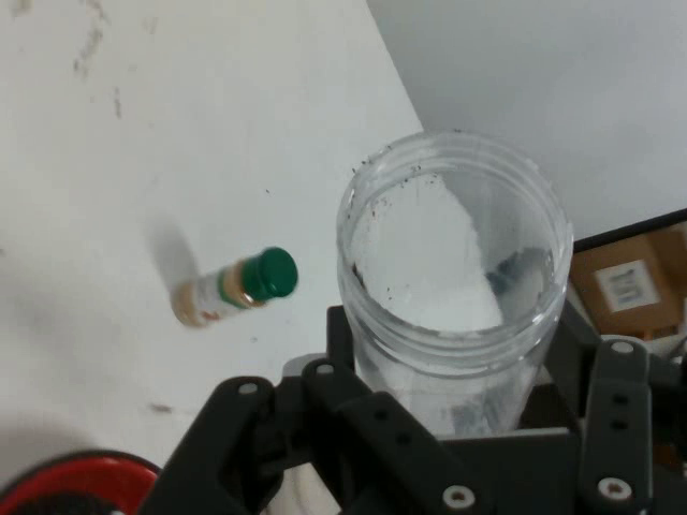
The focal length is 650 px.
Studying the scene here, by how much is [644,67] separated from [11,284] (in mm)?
966

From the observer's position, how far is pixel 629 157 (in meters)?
1.117

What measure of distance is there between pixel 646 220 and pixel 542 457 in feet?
3.778

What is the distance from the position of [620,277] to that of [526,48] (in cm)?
56.3

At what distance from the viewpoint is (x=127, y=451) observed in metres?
0.429

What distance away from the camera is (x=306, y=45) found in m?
0.719

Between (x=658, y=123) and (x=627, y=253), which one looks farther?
(x=627, y=253)

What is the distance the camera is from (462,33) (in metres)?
1.067

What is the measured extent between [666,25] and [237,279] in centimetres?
84.5

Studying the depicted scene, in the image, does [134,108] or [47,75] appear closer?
[47,75]

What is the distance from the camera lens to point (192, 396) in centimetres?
47.9

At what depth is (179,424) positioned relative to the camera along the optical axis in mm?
465

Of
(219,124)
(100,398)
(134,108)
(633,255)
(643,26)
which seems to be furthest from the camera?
(633,255)

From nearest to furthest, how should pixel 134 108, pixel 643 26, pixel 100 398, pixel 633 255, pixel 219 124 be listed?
1. pixel 100 398
2. pixel 134 108
3. pixel 219 124
4. pixel 643 26
5. pixel 633 255

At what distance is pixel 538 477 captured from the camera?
0.353ft

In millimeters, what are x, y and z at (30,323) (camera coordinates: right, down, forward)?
(-193, 41, 402)

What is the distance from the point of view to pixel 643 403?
12.0cm

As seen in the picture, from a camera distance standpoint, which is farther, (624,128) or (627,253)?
(627,253)

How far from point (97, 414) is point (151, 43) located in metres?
0.303

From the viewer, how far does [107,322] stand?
0.443m

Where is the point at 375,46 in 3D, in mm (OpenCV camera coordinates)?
(40, -272, 843)

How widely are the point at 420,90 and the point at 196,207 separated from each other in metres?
0.716

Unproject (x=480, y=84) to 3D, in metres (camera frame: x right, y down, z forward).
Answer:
(0.232, -0.296, 1.115)
